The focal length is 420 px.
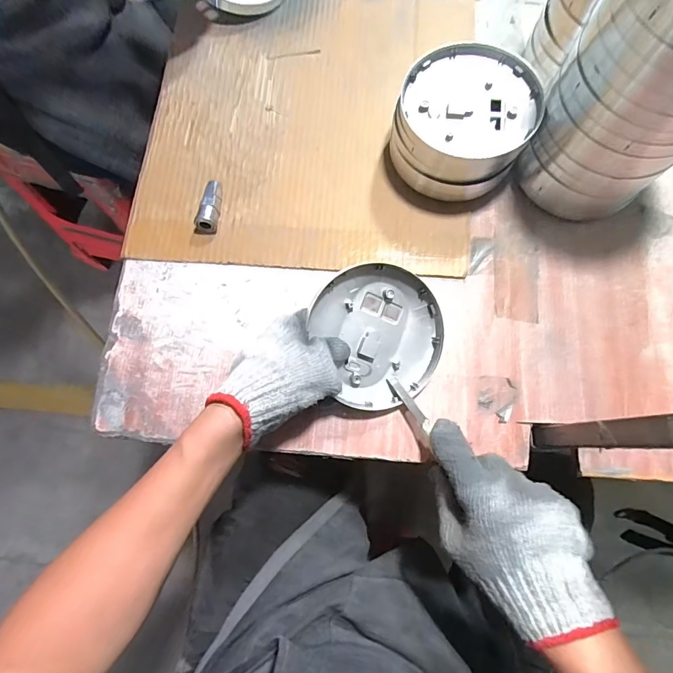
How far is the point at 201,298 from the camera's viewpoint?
17.46 inches

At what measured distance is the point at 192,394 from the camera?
42.0 cm

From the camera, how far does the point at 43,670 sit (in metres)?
0.262

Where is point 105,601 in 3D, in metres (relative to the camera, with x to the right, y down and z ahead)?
(-0.160, 0.184, 0.288)

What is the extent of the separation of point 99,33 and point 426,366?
637 millimetres

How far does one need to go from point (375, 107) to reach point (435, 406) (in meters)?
0.354

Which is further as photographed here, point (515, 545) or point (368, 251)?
point (368, 251)

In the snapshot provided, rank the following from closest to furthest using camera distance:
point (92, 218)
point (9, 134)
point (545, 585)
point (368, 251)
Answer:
point (545, 585)
point (368, 251)
point (9, 134)
point (92, 218)

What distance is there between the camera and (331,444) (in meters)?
0.404

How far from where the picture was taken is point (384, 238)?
0.450 m

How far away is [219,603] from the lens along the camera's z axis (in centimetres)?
43.2

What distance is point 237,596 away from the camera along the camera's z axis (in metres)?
0.431

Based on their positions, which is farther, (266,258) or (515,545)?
(266,258)

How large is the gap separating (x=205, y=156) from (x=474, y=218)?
314mm

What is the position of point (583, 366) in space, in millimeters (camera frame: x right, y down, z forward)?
(248, 30, 417)

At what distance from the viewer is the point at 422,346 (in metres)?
0.415

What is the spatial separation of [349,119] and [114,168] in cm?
38.6

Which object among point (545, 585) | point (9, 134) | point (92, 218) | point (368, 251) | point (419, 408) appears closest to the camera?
point (545, 585)

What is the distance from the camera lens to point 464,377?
418 millimetres

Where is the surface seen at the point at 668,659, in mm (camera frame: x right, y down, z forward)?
(764, 745, 958)

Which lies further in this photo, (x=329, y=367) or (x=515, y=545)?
(x=329, y=367)

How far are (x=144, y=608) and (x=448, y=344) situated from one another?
0.345 meters

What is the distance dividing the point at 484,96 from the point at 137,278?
40.7cm
